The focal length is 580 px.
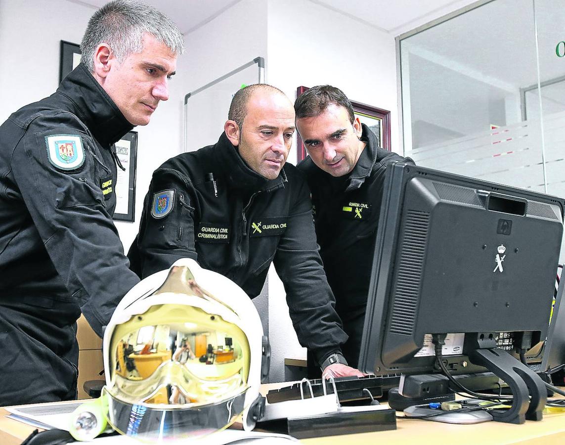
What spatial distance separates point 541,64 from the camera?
275 cm

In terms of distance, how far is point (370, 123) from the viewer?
311 cm

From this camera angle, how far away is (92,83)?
4.46 feet

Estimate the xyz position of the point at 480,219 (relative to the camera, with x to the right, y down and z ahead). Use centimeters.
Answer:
(33, 0, 98)

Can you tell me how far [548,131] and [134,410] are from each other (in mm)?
2489

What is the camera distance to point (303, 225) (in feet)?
6.21

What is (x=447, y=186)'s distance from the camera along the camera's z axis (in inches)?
38.1

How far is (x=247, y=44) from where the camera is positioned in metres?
2.80

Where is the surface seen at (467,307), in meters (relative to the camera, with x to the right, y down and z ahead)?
(0.31, 0.14, 0.98)

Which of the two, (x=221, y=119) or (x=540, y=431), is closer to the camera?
(x=540, y=431)

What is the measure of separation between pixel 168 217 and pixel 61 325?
0.41 metres

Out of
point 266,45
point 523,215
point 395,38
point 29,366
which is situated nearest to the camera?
point 523,215

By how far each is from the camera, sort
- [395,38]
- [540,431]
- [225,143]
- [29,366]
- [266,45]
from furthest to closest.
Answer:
1. [395,38]
2. [266,45]
3. [225,143]
4. [29,366]
5. [540,431]

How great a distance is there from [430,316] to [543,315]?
336mm

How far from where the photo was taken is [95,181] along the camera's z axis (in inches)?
48.0

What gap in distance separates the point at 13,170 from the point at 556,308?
46.4 inches

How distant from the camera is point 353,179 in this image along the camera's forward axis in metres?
1.90

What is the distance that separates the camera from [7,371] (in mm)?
1251

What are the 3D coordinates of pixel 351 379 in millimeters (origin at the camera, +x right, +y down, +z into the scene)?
(126, 289, 1069)

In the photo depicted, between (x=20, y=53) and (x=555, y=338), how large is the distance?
8.23ft

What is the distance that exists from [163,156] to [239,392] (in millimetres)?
2459

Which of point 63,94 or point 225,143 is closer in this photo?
point 63,94

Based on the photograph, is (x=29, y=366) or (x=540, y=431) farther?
(x=29, y=366)
